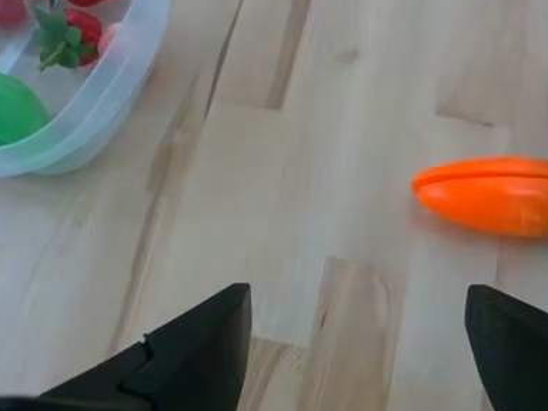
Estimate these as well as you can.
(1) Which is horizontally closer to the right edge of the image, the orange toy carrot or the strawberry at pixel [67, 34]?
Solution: the orange toy carrot
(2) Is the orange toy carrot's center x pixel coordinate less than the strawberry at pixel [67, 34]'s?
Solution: no
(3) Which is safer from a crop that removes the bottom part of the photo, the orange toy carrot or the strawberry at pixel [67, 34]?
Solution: the strawberry
